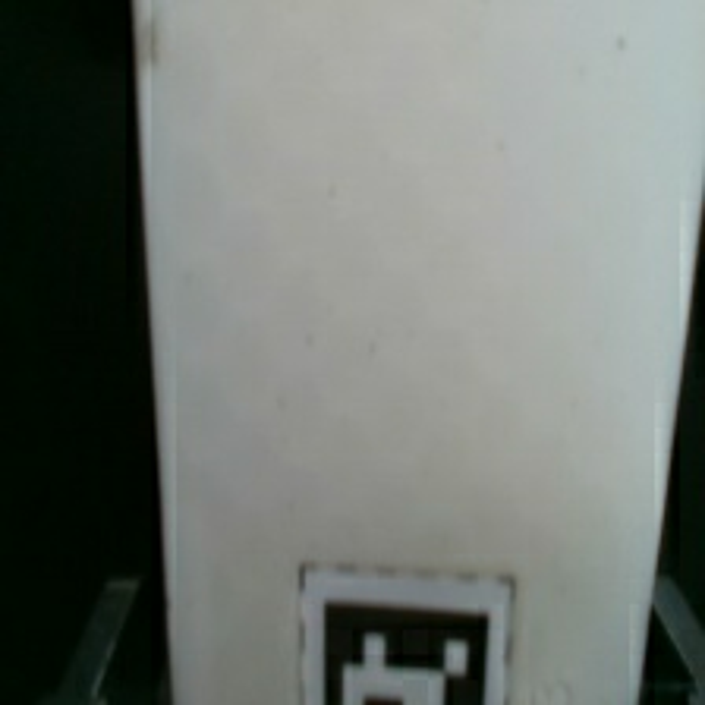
Relative to the camera, the surface at (48, 442) sits at a depth of 23 cm.
From the lens, the surface at (77, 140) is about 21 cm away.
The distance between the camera and the surface at (20, 423) comes out to 23 cm.
The 3D distance between the surface at (108, 517) and the surface at (133, 366) comes to 4 cm.
A straight line from the surface at (20, 423) to the surface at (77, 461) would be 3 cm long.
